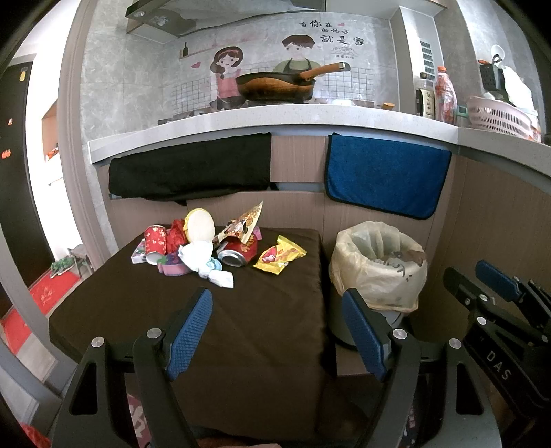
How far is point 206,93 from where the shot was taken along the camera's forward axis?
0.977 metres

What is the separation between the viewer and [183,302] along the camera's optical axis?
35.8cm

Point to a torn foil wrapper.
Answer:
[243,224]

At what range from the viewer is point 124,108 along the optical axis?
0.730 metres

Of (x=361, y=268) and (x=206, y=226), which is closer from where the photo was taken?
(x=361, y=268)

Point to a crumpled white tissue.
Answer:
[201,258]

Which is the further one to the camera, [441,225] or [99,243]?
[99,243]

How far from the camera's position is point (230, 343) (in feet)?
0.930

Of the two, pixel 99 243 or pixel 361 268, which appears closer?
pixel 361 268

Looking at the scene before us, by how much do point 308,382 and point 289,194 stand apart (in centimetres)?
47.6

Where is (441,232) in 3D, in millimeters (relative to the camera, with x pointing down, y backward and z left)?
(-2, -545, -544)

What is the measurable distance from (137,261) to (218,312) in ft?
0.983

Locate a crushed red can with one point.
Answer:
(238, 252)

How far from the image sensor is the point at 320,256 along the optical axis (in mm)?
512

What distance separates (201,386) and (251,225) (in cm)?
34.5

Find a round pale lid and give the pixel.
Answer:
(200, 226)

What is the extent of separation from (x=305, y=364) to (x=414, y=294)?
1.068 feet

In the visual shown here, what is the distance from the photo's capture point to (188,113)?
1.041 metres

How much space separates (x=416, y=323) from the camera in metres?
0.645

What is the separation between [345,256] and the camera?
0.446 metres

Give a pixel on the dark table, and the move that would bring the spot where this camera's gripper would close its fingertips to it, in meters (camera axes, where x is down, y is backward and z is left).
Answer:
[145,310], offset (0.114, -0.199, 0.252)

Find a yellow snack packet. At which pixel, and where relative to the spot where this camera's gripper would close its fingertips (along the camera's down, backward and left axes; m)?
(279,255), offset (0.016, -0.349, -0.007)

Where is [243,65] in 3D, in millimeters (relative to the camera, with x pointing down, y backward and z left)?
(-909, -875, 179)
